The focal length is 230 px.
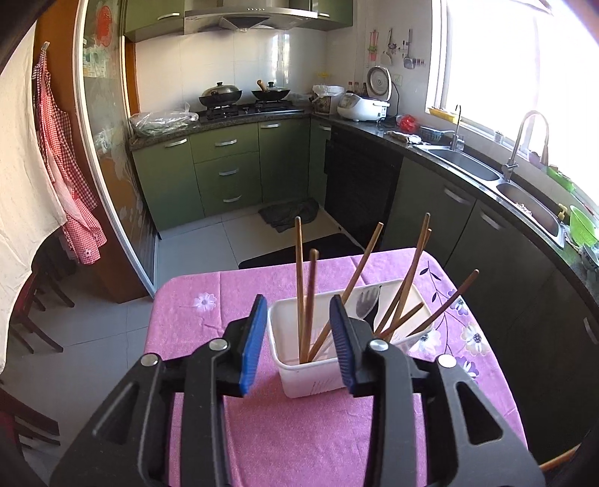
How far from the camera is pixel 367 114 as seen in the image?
1228 mm

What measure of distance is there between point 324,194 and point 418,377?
1.701m

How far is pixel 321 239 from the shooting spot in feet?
5.345

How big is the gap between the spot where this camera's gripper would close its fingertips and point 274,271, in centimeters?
30.7

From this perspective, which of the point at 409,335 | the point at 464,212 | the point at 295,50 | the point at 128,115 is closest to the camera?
the point at 409,335

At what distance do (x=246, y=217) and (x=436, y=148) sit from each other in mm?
1469

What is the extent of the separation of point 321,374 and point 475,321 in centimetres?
35.8

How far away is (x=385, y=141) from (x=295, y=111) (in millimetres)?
835

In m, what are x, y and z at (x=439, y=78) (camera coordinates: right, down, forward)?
(0.969, -1.139, 1.030)

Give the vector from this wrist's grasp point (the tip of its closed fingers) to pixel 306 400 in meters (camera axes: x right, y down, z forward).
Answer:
(0.012, 0.171, 0.126)

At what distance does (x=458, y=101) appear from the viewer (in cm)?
103.5

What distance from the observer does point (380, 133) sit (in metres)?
1.061

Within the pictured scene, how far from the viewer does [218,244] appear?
160.0 centimetres

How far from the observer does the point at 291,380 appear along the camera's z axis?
178 millimetres

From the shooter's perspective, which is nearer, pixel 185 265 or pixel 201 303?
pixel 201 303

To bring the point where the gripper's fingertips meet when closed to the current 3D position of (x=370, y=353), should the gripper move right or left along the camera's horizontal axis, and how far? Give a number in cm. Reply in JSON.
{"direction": "right", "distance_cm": 2.6}

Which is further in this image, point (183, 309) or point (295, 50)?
point (295, 50)

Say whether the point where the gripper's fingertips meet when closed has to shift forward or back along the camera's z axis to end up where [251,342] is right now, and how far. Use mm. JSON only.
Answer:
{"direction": "back", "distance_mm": 49}

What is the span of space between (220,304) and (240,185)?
142.4 centimetres

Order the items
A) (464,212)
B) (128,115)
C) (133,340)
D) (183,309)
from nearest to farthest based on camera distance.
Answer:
1. (183,309)
2. (464,212)
3. (133,340)
4. (128,115)

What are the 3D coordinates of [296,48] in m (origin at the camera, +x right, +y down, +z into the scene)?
(-0.005, -1.806, 1.544)

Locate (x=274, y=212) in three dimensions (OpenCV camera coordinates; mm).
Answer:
(-181, -267, 1855)

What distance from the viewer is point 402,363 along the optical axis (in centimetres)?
6.4

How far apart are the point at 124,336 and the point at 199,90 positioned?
187.4 cm

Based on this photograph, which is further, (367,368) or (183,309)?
(183,309)

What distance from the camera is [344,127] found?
1209 millimetres

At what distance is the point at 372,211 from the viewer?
4.062 ft
